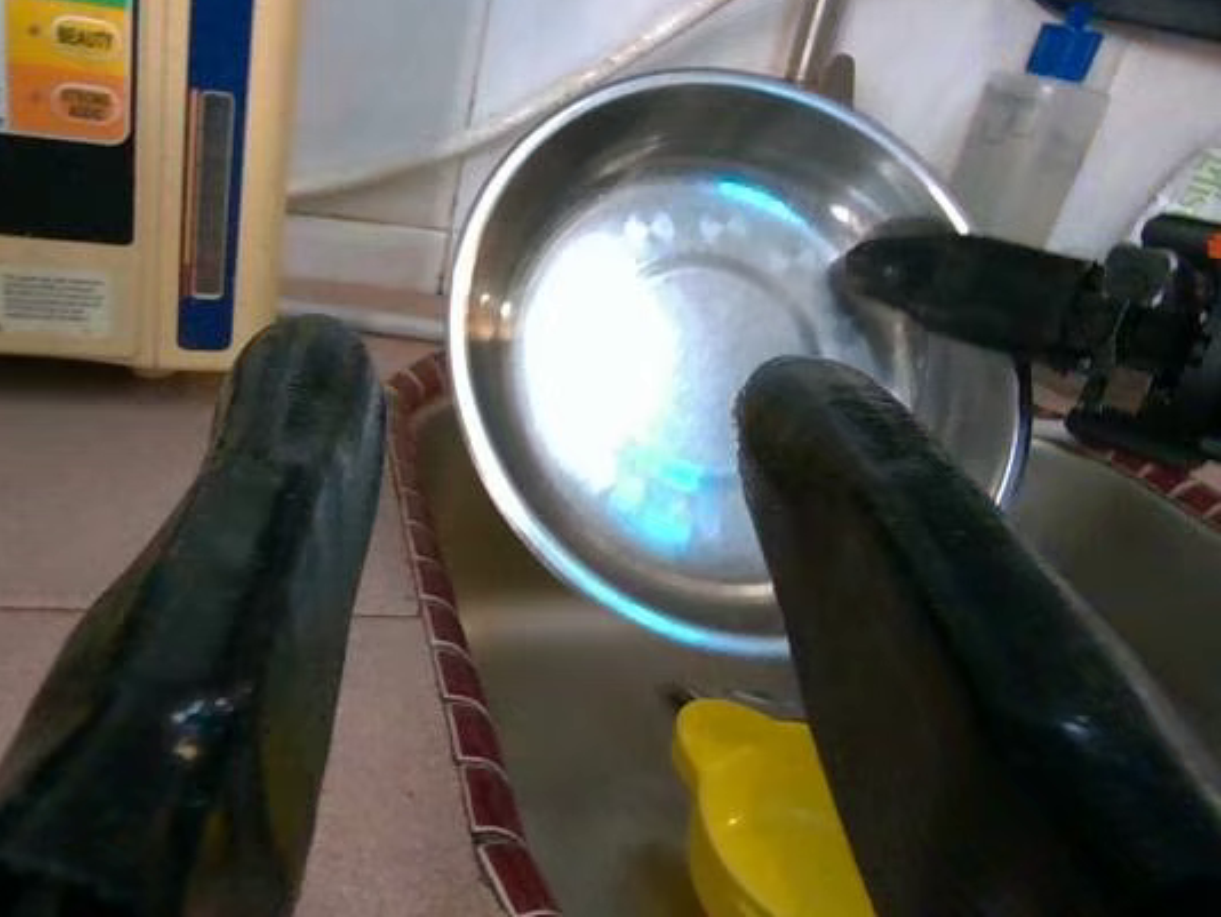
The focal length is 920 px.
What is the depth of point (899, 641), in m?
0.067
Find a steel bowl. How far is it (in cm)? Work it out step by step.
Position in the image: (650, 243)
Opposite edges: (502, 509), (941, 189)
Size in the image = √((941 - 502)² + (509 - 189)²) = 543 px
Real size ≈ 15.9 cm
Depth = focal length × real size / size in the image = 920 × 15.9 / 543 = 26.9 cm
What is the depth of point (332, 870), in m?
0.185
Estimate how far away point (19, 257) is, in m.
0.285
